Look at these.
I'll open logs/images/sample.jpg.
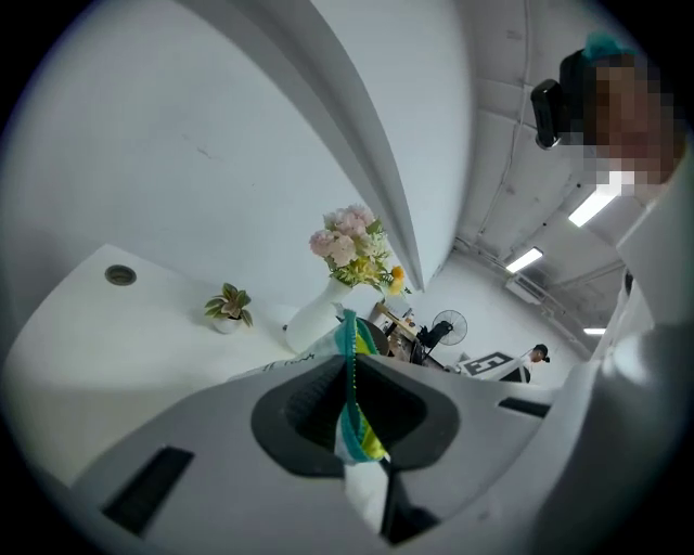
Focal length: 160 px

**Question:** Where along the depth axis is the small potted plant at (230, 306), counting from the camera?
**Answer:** Roughly 0.252 m

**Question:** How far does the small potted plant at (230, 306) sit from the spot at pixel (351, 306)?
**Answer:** Roughly 1.310 m

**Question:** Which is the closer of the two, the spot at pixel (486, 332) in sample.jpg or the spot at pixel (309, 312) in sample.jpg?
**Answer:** The spot at pixel (309, 312) in sample.jpg

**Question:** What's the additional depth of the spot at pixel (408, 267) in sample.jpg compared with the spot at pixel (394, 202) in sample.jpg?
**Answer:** Roughly 1.224 m

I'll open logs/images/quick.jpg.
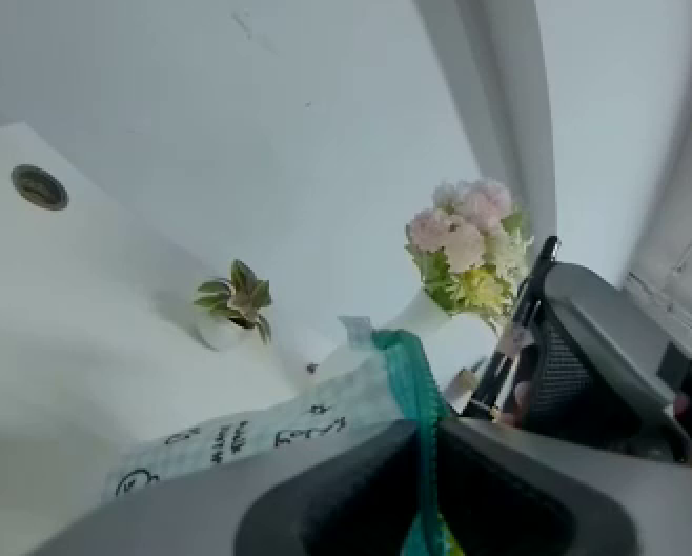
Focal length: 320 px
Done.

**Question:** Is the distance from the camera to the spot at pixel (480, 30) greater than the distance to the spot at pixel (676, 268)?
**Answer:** No

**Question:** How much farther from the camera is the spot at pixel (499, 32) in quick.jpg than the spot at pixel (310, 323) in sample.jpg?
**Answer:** 0.174 m

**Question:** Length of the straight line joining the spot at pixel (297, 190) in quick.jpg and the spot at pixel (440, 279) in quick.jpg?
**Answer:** Roughly 0.410 m

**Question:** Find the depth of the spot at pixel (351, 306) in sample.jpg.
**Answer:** Roughly 1.522 m

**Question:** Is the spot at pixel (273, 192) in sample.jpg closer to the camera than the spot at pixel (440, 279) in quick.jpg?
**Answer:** No

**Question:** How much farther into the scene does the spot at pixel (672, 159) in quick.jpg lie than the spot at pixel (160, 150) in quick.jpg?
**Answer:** Roughly 0.941 m

